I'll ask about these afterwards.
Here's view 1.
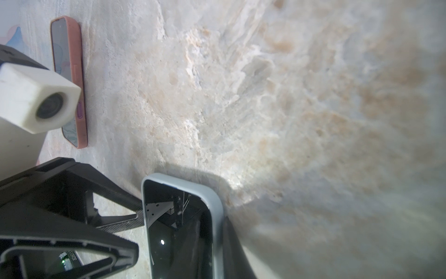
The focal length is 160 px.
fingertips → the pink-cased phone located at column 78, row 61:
0.23 m.
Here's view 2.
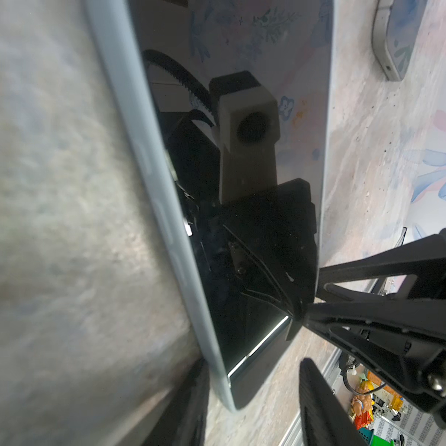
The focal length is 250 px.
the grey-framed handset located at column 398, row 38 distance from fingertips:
0.19 m.
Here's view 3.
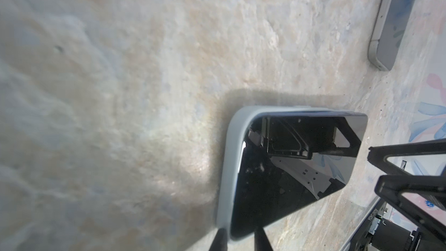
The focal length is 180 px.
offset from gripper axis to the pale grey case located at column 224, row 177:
Left 0.01 m; up 0.03 m.
